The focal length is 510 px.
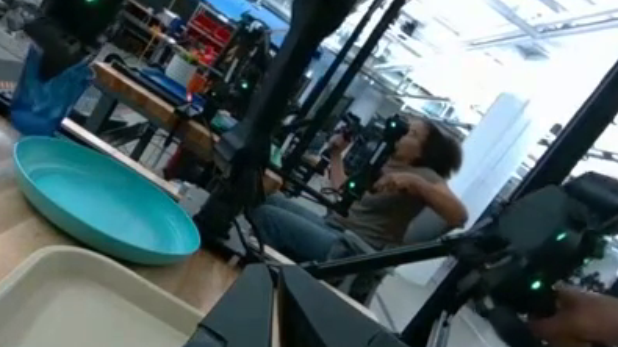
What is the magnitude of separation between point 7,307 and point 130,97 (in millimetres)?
1376

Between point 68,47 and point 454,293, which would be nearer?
point 68,47

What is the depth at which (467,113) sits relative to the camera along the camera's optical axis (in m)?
5.007

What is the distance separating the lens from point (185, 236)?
2.079 ft

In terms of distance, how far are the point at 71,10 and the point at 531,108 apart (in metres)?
4.638

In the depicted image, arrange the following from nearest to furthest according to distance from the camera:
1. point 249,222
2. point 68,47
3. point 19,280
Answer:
point 19,280
point 68,47
point 249,222

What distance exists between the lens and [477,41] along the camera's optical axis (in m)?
4.930

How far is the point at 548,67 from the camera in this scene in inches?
184.82

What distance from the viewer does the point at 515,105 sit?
15.311 feet

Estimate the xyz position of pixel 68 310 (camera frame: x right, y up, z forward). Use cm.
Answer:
(-19.7, -11.2, 38.7)

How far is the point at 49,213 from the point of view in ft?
1.571

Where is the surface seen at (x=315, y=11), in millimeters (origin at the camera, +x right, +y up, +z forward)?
(5, 202, 652)

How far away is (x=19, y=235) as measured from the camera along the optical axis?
0.438 m

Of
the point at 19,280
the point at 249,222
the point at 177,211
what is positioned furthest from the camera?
the point at 249,222

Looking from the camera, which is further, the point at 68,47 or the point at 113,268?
the point at 68,47

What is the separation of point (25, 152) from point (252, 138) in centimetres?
29.1

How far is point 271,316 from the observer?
0.258ft

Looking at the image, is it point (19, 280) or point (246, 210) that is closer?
point (19, 280)

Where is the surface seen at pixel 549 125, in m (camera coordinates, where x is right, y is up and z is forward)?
(1.992, 0.391, 4.569)

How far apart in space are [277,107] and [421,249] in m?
0.292

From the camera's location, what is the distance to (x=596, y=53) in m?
4.289

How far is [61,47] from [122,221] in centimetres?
21.9

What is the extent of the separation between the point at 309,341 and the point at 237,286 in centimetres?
2.0
